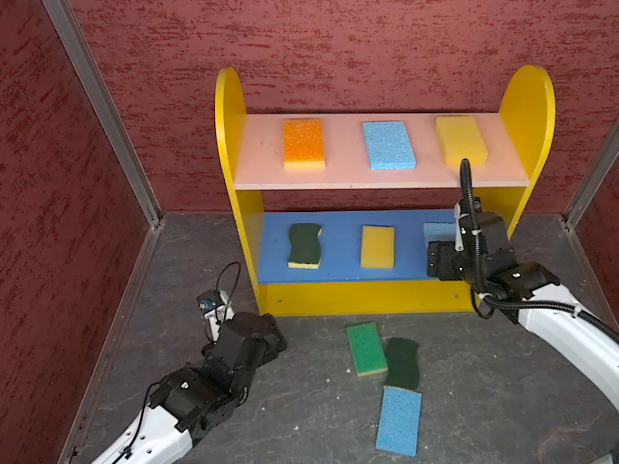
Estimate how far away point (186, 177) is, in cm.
118.5
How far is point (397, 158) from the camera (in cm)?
73.7
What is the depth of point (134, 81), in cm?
96.8
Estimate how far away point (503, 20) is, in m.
0.849
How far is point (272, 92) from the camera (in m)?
0.973
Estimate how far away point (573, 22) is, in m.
0.859
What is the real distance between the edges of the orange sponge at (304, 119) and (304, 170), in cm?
11.6
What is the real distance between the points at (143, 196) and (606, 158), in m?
1.212
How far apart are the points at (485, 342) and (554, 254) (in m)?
0.356
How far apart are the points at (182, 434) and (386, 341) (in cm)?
55.5
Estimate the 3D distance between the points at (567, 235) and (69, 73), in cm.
129.2
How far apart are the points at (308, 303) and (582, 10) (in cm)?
82.3
